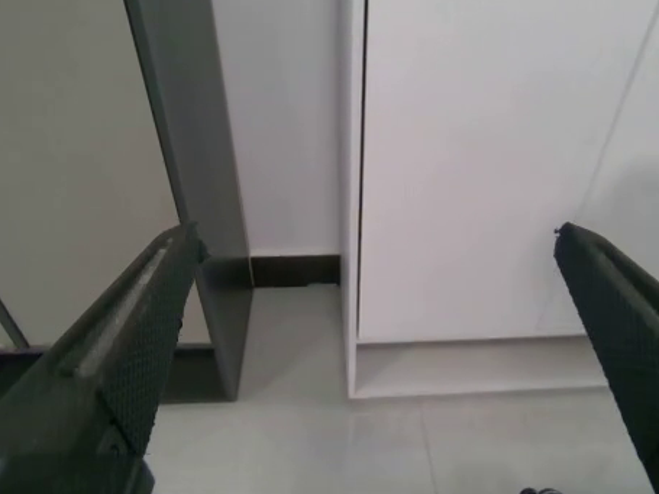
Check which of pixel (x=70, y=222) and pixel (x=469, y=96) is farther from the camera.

pixel (x=70, y=222)

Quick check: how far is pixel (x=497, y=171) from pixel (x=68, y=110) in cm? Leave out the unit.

42.0

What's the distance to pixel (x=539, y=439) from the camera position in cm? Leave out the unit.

67.6

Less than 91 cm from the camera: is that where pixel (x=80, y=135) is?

yes

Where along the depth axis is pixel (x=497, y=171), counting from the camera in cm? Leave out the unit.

49.5

